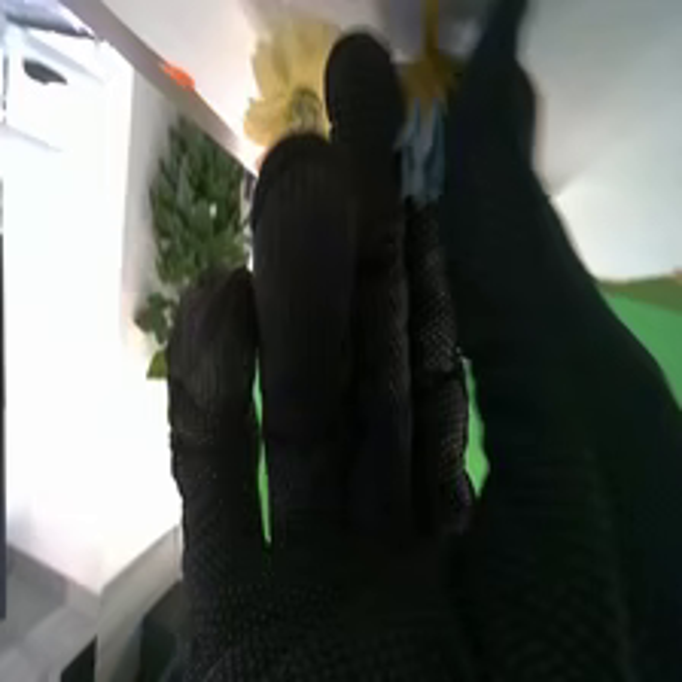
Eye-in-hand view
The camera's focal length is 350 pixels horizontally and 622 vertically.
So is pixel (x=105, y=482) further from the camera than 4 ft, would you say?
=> Yes
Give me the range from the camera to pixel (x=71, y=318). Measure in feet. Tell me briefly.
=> Depth: 8.3 ft.
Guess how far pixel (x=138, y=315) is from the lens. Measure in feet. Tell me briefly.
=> 8.9 ft from the camera.
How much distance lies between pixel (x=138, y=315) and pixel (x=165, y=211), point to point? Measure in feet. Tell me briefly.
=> Around 1.7 ft, point to point.
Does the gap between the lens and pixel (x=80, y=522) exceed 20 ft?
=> No
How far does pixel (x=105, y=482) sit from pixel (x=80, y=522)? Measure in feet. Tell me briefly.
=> Roughly 0.9 ft in a straight line.
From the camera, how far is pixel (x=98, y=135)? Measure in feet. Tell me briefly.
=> Around 8.1 ft.
